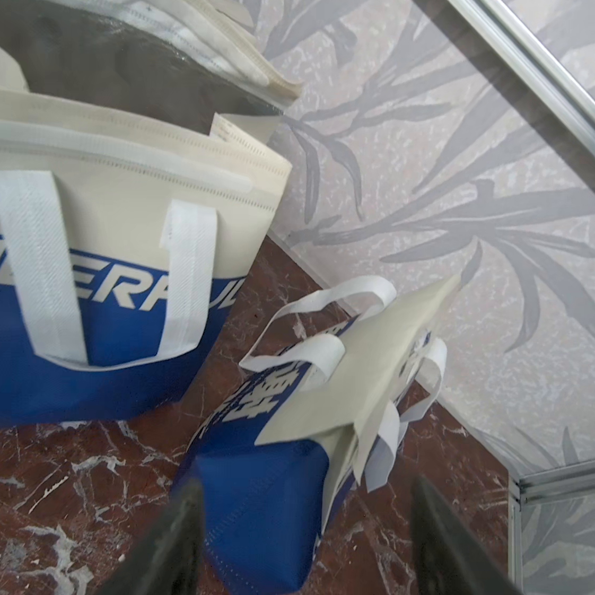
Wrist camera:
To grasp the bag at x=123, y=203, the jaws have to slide left.
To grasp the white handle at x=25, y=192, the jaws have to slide left.
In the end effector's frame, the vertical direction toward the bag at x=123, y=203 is up.
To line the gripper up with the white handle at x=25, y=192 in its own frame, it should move 138mm left and 49mm up.
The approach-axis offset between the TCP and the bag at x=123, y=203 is 131mm.
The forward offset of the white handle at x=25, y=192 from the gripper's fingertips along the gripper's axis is 112mm.
